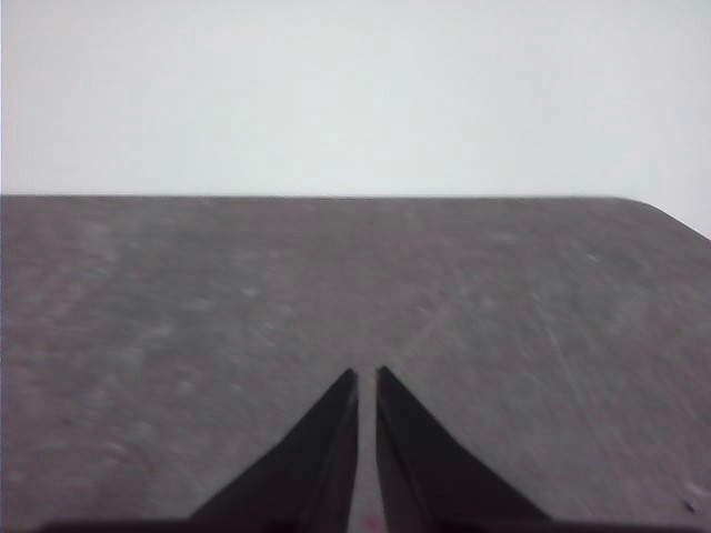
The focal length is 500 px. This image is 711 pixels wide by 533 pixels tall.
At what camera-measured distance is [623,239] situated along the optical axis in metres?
0.641

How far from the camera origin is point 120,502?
274 mm

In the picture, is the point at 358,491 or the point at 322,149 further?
the point at 322,149

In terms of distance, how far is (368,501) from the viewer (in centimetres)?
28.2

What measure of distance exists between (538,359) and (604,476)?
0.379ft

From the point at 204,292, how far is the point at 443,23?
0.456 m

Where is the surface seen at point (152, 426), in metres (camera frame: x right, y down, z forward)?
(-0.136, 0.105, 0.324)

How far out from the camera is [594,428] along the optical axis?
13.48 inches

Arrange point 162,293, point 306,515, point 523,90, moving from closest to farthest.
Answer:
point 306,515
point 162,293
point 523,90

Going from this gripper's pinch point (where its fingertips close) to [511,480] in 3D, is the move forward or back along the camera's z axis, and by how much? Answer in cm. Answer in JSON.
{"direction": "forward", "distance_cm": 17.8}

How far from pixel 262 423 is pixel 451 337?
0.586ft

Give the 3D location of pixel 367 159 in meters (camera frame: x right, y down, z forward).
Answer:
(0.004, -0.152, 0.718)

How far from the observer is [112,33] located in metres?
0.621

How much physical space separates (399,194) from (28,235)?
0.473m

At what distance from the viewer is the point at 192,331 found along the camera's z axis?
0.420m

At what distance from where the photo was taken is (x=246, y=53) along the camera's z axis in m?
0.644

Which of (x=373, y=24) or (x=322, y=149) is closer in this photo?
(x=373, y=24)

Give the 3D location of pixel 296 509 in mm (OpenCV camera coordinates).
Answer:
(-9, 33, 69)

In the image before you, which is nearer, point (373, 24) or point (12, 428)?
point (12, 428)

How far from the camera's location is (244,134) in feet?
2.258

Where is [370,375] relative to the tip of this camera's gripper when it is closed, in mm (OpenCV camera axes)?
(4, 55, 257)

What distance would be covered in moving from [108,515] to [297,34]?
57.0 centimetres

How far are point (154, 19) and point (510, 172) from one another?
51.8 cm

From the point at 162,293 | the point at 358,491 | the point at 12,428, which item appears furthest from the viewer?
the point at 162,293

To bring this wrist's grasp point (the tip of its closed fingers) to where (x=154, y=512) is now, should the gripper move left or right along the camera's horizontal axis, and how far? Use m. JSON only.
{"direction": "left", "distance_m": 0.113}

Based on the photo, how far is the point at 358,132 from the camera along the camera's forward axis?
2.295 ft

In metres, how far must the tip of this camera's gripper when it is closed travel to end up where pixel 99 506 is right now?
0.229
